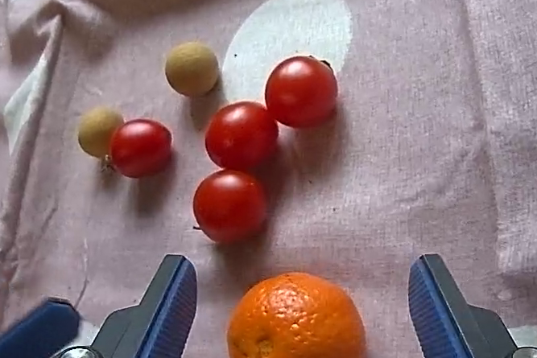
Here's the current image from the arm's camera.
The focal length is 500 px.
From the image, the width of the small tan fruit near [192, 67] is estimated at 2.6 cm.
